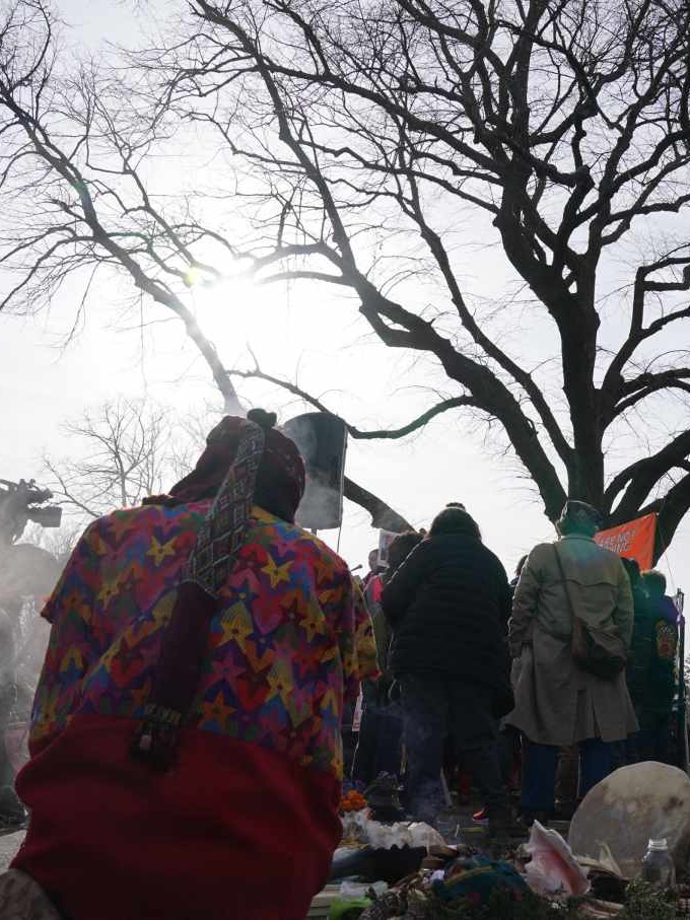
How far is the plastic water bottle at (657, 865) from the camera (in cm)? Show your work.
Edge pixels: (657, 837), (657, 887)
True span ≈ 18.7 cm
Span in the image = 887 - 837 = 50 px
Focal length ≈ 1040 px
Depth = focal length × true span / span in the image = 1040 × 18.7 / 50 = 389.0 cm
